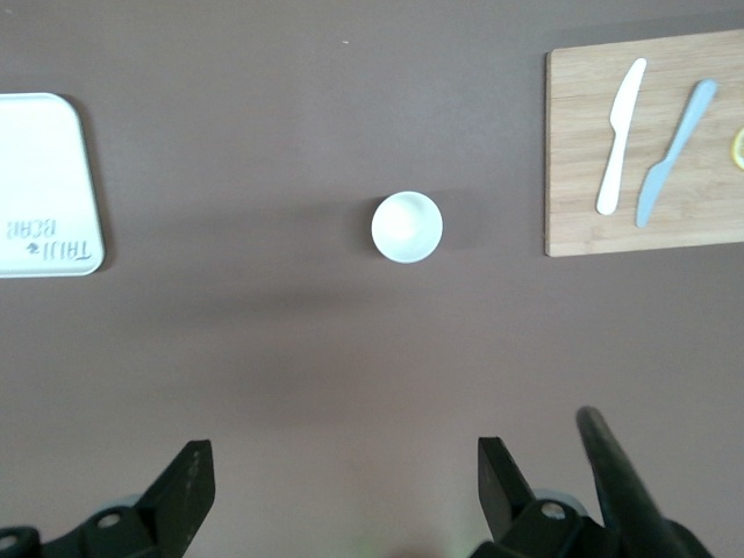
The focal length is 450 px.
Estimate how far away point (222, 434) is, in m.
0.65
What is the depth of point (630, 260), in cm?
56.7
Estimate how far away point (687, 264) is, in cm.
56.7
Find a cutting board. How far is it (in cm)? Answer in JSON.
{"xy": [699, 209], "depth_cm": 53.7}
